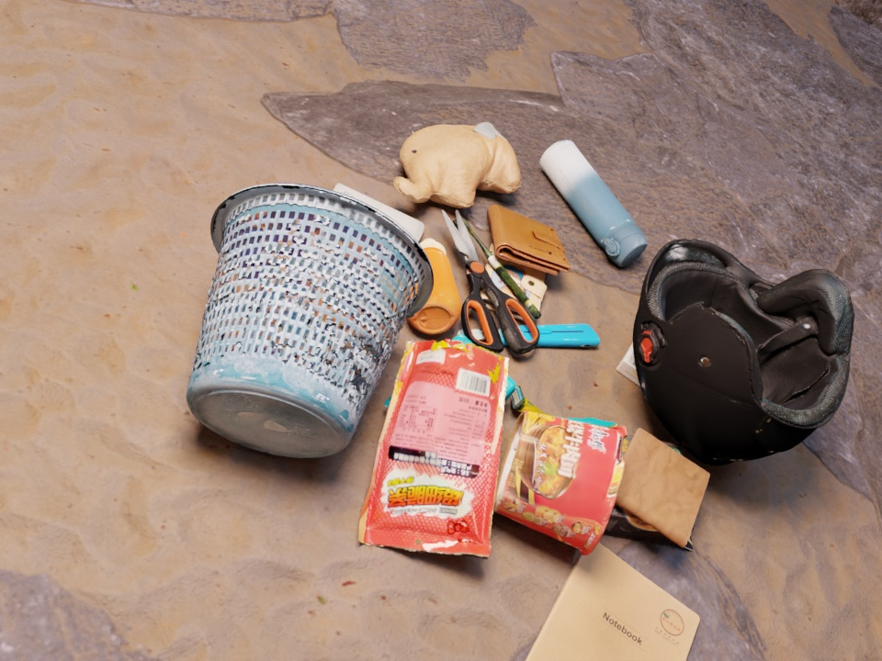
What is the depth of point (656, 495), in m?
0.92
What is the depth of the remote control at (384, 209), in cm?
107.8
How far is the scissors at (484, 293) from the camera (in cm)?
106.5
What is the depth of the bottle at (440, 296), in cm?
102.4
